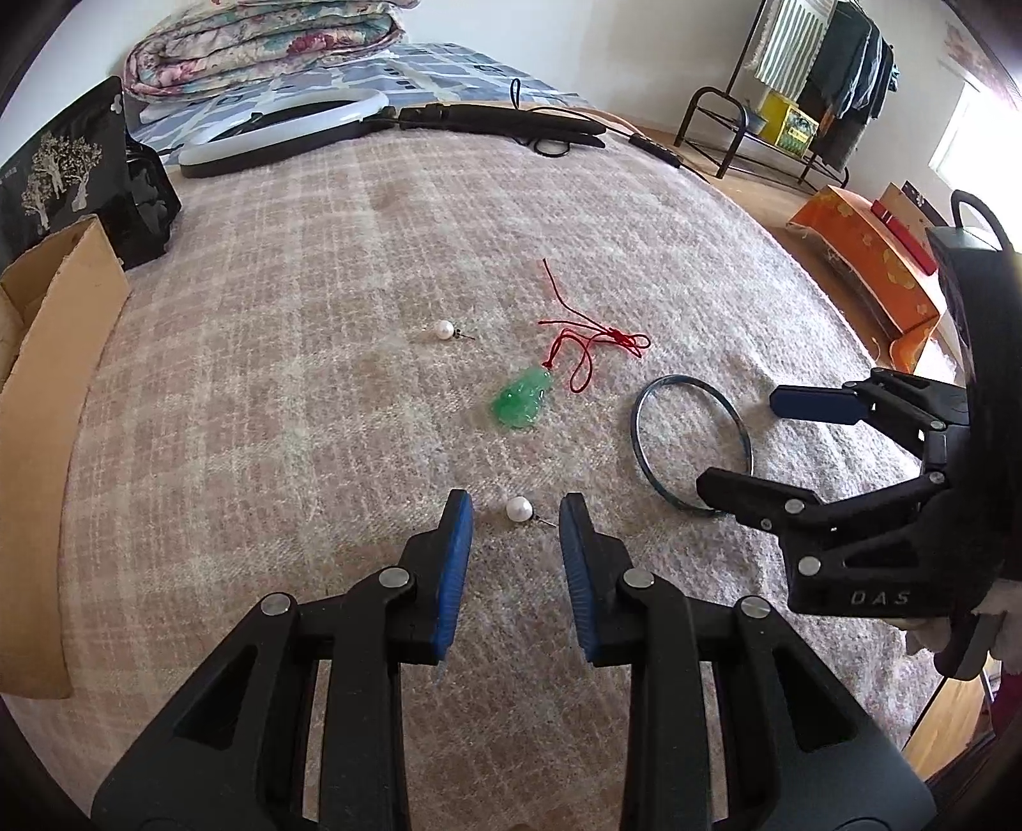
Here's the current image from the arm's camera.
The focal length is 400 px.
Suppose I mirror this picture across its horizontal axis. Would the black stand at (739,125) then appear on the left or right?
right
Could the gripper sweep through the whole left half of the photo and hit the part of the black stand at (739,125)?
no
